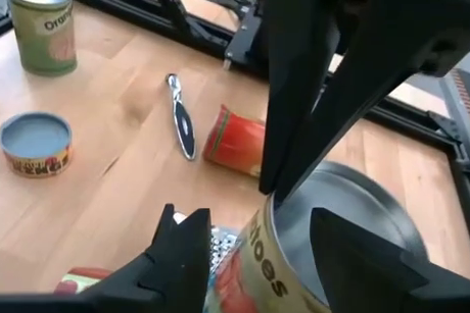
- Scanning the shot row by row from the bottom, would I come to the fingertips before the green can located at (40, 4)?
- yes
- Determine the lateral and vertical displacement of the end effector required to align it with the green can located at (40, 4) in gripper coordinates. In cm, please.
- 22.1 centimetres to the left, then 9.8 centimetres up
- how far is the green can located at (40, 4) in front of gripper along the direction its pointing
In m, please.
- 0.301 metres
